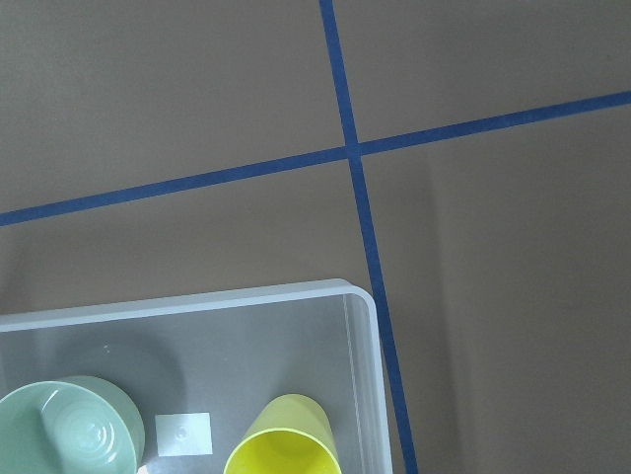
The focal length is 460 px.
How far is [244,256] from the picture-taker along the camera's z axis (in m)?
0.363

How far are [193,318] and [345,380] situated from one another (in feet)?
0.430

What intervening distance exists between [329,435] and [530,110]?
0.283 metres

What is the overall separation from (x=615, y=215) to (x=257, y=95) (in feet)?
0.953

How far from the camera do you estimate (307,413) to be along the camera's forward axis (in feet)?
1.076

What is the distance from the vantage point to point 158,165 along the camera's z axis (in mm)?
362

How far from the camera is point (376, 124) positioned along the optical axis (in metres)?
0.353

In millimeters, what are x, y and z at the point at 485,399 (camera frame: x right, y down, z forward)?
(134, 126, 362)

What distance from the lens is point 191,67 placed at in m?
0.356

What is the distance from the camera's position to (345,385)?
36.6 cm

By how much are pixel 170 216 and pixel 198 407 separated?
156 mm

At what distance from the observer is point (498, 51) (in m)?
0.347

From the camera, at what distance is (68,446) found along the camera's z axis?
14.91 inches

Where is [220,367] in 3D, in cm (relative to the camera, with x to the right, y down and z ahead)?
(-7.7, 10.3, 36.9)

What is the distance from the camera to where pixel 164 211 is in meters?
0.364

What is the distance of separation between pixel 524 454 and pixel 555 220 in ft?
0.613

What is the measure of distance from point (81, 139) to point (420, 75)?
27.0 cm

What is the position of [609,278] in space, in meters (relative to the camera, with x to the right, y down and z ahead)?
(0.227, 0.030, 0.354)
